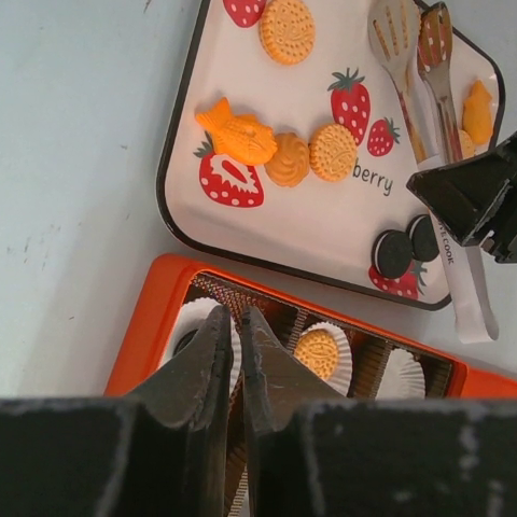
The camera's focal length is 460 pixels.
When handing tools across in bottom-to-top image order, which of the black cookie @ column 391, row 252 or the golden cookie @ column 287, row 21 passes over first? Answer: the black cookie
If the black cookie @ column 391, row 252 slid straight toward the gripper, which way would it move across this image, right or left? Answer: left
Suppose the robot spins its wrist half a turn around the camera's viewing axis. Would the black cookie @ column 391, row 252 then appear left or right of the golden cookie @ column 287, row 21? Answer: left
